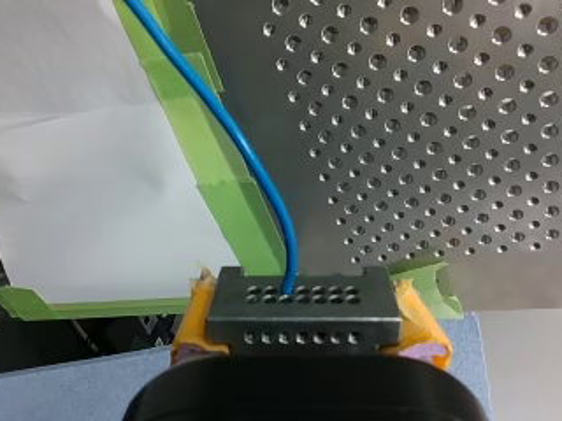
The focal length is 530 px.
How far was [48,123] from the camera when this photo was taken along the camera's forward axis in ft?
1.216

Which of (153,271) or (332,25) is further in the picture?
(153,271)

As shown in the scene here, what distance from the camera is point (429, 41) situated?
0.873 ft

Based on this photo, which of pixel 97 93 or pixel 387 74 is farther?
pixel 97 93

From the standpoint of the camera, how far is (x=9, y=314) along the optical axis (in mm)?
574

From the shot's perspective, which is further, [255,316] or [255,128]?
[255,128]

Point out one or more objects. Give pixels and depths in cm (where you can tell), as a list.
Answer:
- perforated table (489, 132): 29.4 cm
- green tape (222, 165): 35.3 cm
- blue cable (259, 165)

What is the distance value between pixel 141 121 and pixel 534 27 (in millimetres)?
231

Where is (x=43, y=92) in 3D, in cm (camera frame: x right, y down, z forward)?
(-15.5, -7.7, 35.2)

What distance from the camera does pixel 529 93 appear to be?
27.4 cm

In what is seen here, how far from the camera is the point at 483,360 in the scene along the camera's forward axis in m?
0.451

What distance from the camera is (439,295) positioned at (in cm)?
37.3

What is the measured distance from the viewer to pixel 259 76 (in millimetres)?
301

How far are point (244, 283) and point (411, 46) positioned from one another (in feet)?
0.642

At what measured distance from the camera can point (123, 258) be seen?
456 millimetres

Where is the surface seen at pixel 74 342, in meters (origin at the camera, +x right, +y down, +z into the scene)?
(-0.335, 0.216, 0.866)

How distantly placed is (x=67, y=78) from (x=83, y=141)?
5.0 centimetres

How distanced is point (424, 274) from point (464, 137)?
0.382 feet
